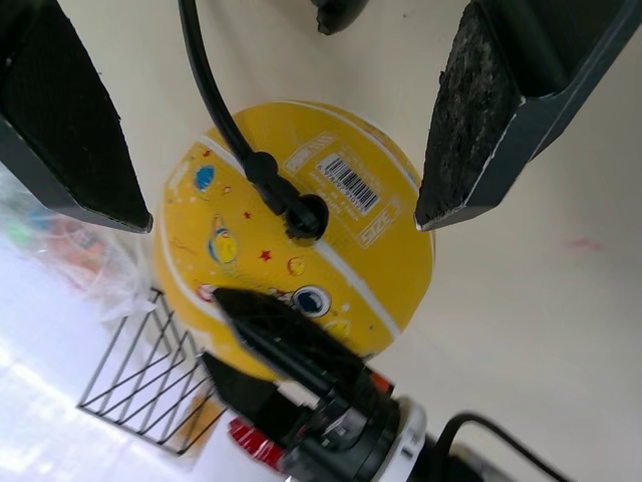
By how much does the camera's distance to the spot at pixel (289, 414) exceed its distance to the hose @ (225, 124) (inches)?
By about 2.6 in.

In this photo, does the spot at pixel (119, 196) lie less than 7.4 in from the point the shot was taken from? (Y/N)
Y

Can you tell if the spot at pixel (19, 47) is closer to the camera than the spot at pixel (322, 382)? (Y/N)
Y

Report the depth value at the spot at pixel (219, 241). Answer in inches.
The spot at pixel (219, 241) sits about 7.5 in away.

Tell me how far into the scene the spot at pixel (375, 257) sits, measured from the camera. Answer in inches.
The camera is 7.7 in from the spot at pixel (375, 257).

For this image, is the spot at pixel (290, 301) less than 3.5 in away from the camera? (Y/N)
N

